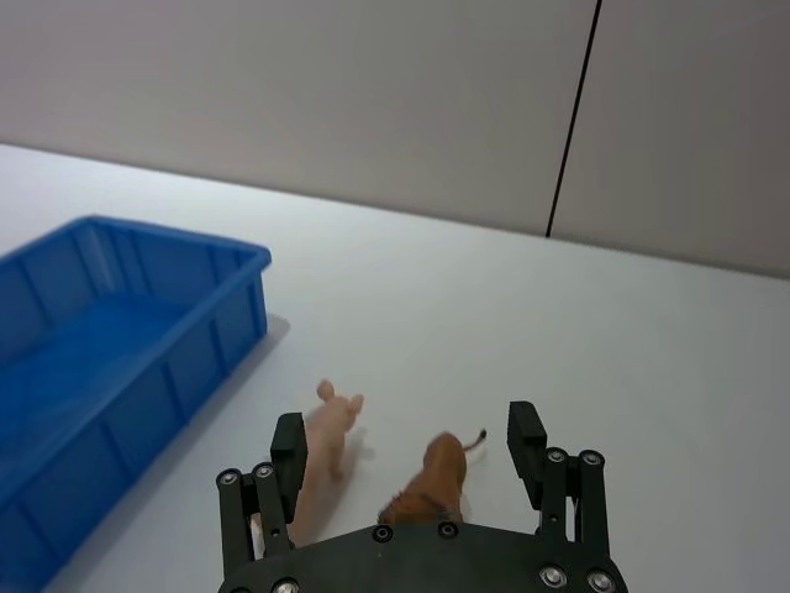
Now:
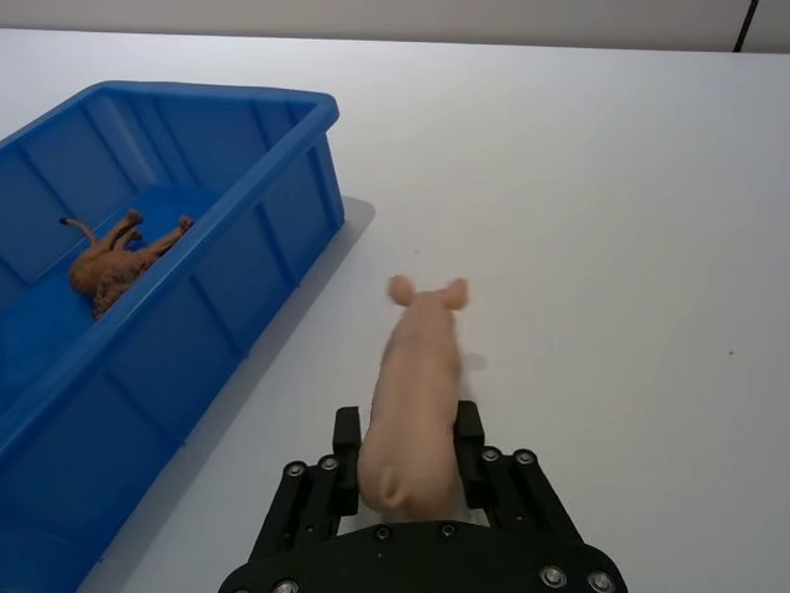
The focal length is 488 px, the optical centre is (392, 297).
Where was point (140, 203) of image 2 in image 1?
[99, 303]
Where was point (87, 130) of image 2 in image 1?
[71, 249]
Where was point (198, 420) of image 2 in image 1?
[146, 470]
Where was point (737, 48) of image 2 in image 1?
[546, 233]
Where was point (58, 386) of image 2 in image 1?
[77, 427]
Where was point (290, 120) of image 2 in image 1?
[235, 259]
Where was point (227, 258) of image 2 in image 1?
[186, 354]
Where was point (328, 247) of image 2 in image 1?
[253, 350]
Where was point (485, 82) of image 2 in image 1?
[379, 237]
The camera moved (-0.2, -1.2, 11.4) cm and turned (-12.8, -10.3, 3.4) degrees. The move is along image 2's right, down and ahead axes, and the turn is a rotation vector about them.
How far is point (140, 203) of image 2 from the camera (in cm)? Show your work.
In image 1: (99, 303)
Lens distortion: small
Without the rotation = (99, 303) rotated by (12.8, 10.3, -3.4) degrees = (202, 210)
Disparity in x = 202 - 140 = 62 px
Pixels from centre = 202 - 392 = -190 px
Depth = (focal length * move right - pixels from centre * move ahead) / disparity = (488 * (-0.2) - (-190) * 11.4) / 62 = (-97.6 - (-2166)) / 62 = 2068.4 / 62 = 33.4 cm
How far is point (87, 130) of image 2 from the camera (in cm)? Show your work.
In image 1: (71, 249)
Lens distortion: small
Without the rotation = (71, 249) rotated by (12.8, 10.3, -3.4) degrees = (169, 161)
Disparity in x = 169 - 87 = 82 px
Pixels from centre = 169 - 392 = -223 px
Depth = (focal length * move right - pixels from centre * move ahead) / disparity = (488 * (-0.2) - (-223) * 11.4) / 82 = (-97.6 - (-2542.2)) / 82 = 2444.6 / 82 = 29.8 cm
